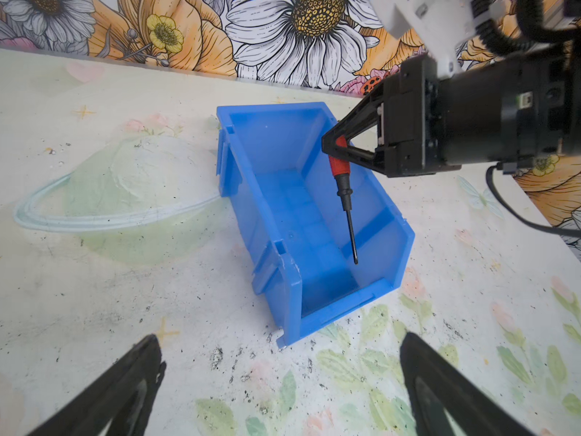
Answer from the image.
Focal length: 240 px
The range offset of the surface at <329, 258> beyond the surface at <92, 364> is thirteen centimetres.
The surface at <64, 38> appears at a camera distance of forty centimetres.
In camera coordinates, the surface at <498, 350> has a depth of thirty-six centimetres.
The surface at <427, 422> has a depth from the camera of eight centimetres.
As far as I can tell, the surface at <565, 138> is thirteen centimetres from the camera.
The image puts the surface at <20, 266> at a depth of twenty-four centimetres.
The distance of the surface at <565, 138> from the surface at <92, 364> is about thirty-seven centimetres.
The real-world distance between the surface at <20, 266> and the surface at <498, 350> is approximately fifty-nine centimetres.
